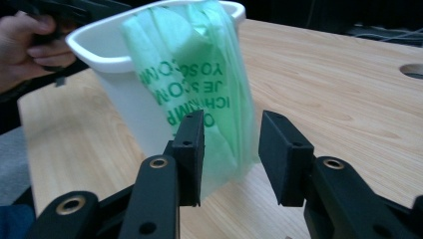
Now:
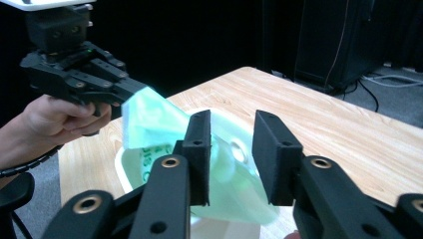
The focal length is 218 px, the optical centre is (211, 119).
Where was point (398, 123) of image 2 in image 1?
[371, 42]
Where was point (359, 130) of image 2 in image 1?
[335, 51]
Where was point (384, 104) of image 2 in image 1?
hidden
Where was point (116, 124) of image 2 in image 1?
[85, 75]
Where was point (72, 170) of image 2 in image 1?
[37, 118]
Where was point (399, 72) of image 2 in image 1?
[370, 30]
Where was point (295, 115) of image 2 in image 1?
[272, 46]
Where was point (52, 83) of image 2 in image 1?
moved
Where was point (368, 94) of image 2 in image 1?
hidden
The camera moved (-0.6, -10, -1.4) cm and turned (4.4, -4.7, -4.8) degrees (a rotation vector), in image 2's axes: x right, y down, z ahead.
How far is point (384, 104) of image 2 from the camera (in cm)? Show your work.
In image 1: hidden, so can't triangulate
Depth by eye: about 144.0 cm
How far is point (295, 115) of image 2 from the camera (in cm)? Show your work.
In image 1: (272, 46)
Lens distortion: small
With the camera's turn undone = (272, 46) rotated by (-4.4, 4.7, 4.8) degrees = (296, 69)
Parallax in y = 69 - 115 = -46 px
Pixels from centre = 69 - 119 = -50 px
Depth = (focal length * move down - pixels from centre * move ahead) / parallax = (218 * (-10) - (-50) * (-1.4)) / (-46) = (-2180 - 70) / (-46) = -2250 / (-46) = 48.9 cm
